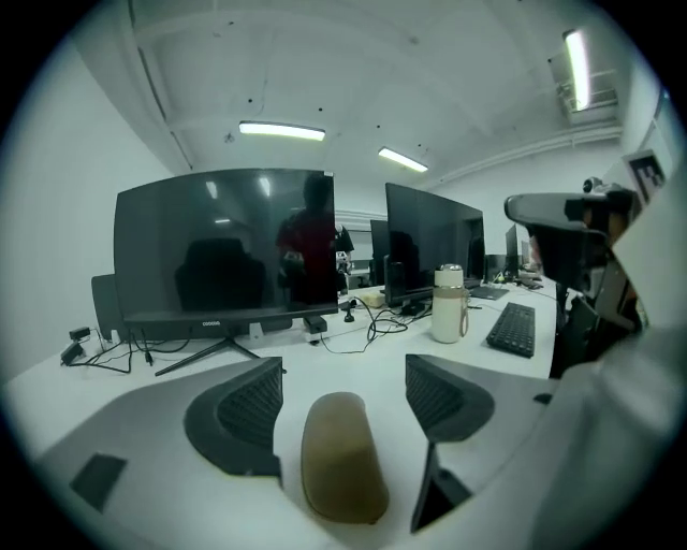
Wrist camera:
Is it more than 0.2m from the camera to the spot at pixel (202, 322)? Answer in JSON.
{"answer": true}

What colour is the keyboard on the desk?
The keyboard is black.

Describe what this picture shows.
A wide fisheye view from a gripper shows a white desk with monitors, cables, a bottle, a keyboard and a brown rounded object between the gripper's fingers.

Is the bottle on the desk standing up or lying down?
Standing upright

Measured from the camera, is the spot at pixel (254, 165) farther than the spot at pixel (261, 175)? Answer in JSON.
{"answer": true}

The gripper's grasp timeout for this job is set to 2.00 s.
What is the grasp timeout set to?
2.00 s

